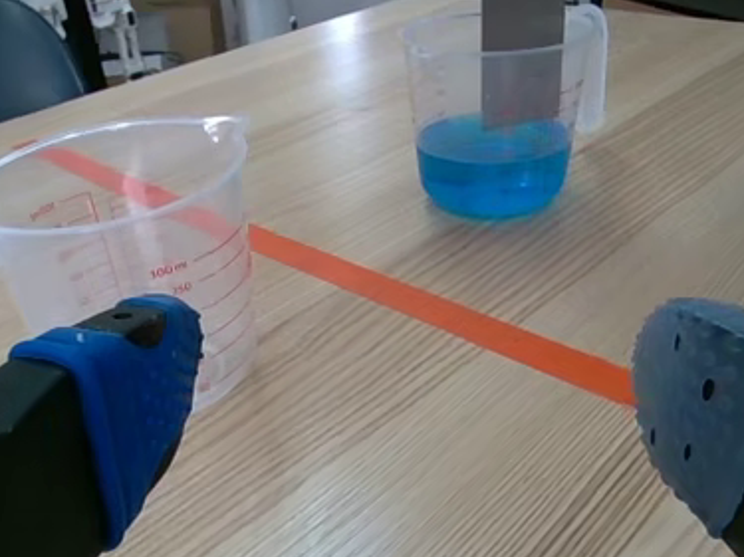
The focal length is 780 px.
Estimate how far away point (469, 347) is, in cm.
30.5
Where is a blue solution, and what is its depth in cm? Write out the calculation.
Location: (481, 171)
Edge pixels: (420, 163), (566, 172)
Apparent size = sqrt((566 - 420)^2 + (172 - 163)^2) = 146 px
True size ≈ 7.3 cm
Depth = focal length * true size / apparent size = 780 * 7.3 / 146 = 39.0 cm
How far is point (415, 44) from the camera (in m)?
0.369
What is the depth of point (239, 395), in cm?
29.1
